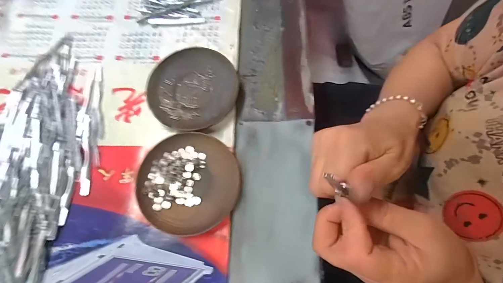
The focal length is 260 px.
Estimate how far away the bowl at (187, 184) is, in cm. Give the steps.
Opposite edges: (136, 184), (241, 184)
Physical size ≈ 12.3 cm
Apparent size = 241 − 136 = 105 px
Depth = focal length × physical size ÷ apparent size = 260 × 12.3 ÷ 105 = 30.5 cm
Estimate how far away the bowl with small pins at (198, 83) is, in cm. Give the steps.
Opposite edges: (146, 88), (238, 88)
Physical size ≈ 12.1 cm
Apparent size = 238 − 146 = 92 px
Depth = focal length × physical size ÷ apparent size = 260 × 12.1 ÷ 92 = 34.2 cm
